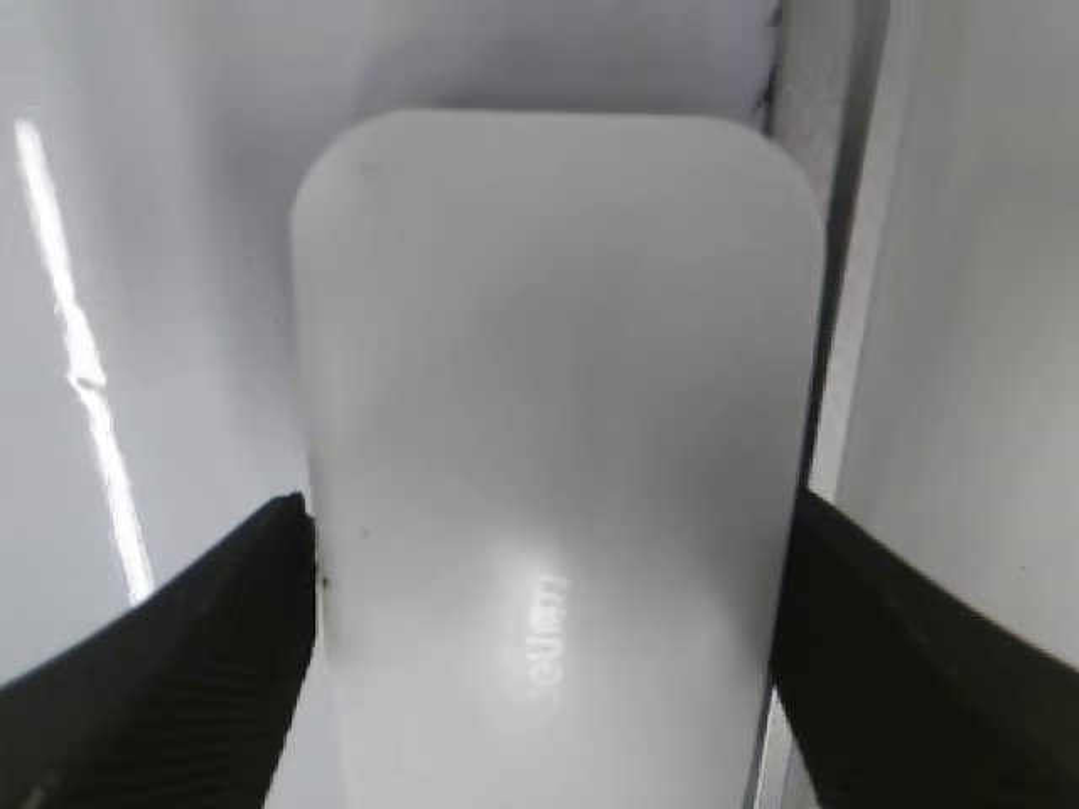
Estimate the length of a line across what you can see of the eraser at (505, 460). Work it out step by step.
True size ≈ 6.2 cm
Edge pixels: (309, 460), (798, 460)
Apparent size = 798 - 309 = 489 px
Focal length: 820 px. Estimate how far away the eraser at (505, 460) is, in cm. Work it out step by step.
Distance = focal length · true size / apparent size = 820 · 6.2 / 489 = 10.4 cm
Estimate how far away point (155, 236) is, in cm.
13.1
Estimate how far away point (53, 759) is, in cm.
6.3
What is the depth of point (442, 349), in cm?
9.8
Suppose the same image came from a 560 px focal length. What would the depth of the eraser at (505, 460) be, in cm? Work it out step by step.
Distance = focal length · true size / apparent size = 560 · 6.2 / 489 = 7.1 cm
